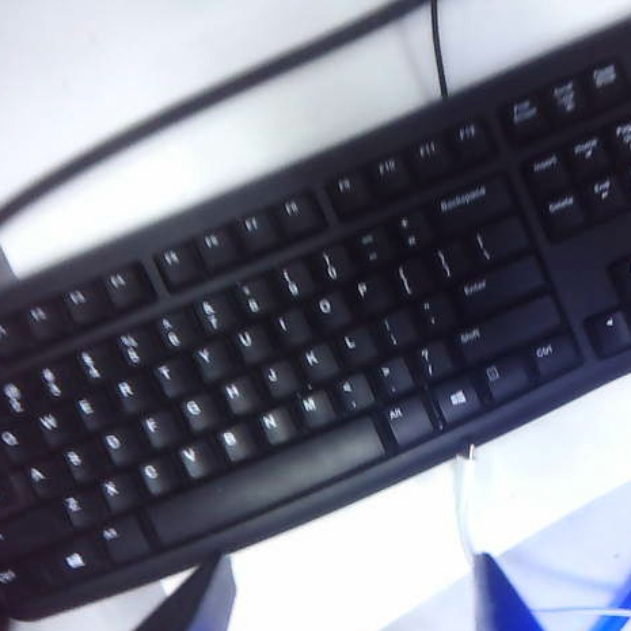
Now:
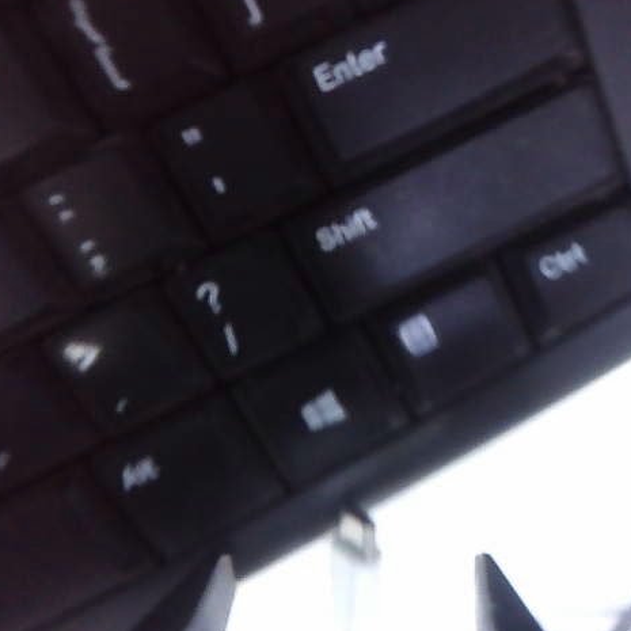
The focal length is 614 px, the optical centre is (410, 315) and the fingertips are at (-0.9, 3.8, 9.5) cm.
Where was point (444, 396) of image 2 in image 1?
[501, 399]
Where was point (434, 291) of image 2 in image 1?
[499, 357]
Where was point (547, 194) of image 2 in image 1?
[538, 327]
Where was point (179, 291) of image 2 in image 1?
[417, 352]
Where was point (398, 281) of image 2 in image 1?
[486, 353]
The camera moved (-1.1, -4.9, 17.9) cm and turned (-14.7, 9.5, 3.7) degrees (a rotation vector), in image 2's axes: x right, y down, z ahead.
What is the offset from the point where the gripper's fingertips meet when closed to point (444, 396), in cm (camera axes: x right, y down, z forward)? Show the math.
In image 1: (501, 399)
Lens distortion: small
Corrected for the turn = (501, 399) rotated by (14.7, -9.5, -3.7) degrees = (398, 238)
Parallax in y = 238 - 396 = -158 px
Pixels from centre = 238 - 315 = -77 px
Depth = (focal length · move down - pixels from centre · move ahead) / parallax = (614 · (-4.9) - (-77) · 17.9) / (-158) = (-3008.6 - (-1378.3)) / (-158) = -1630.3 / (-158) = 10.3 cm
Right of the camera = (x - centre x) · depth / focal length = (444 - 410) · 10.3 / 614 = 0.6 cm
Down from the camera = (y - centre y) · depth / focal length = (396 - 315) · 10.3 / 614 = 1.4 cm
Offset = (right, down, depth) - fingertips = (0.6, 1.4, 10.3) - (-0.9, 3.8, 9.5) = (1.5, -2.4, 0.8) cm
Would closing now pinch that exact spot? no
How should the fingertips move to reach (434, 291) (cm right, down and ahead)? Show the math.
In image 1: (499, 357)
Lens distortion: small
Corrected for the turn = (499, 357) rotated by (14.7, -9.5, -3.7) degrees = (394, 196)
Parallax in y = 196 - 291 = -95 px
Pixels from centre = 196 - 315 = -119 px
Depth = (focal length · move down - pixels from centre · move ahead) / parallax = (614 · (-4.9) - (-119) · 17.9) / (-95) = (-3008.6 - (-2130.1)) / (-95) = -878.5 / (-95) = 9.2 cm
Right of the camera = (x - centre x) · depth / focal length = (434 - 410) · 9.2 / 614 = 0.4 cm
Down from the camera = (y - centre y) · depth / focal length = (291 - 315) · 9.2 / 614 = -0.4 cm
Offset = (right, down, depth) - fingertips = (0.4, -0.4, 9.2) - (-0.9, 3.8, 9.5) = (1.3, -4.2, -0.3) cm
Would closing now pinch that exact spot? no
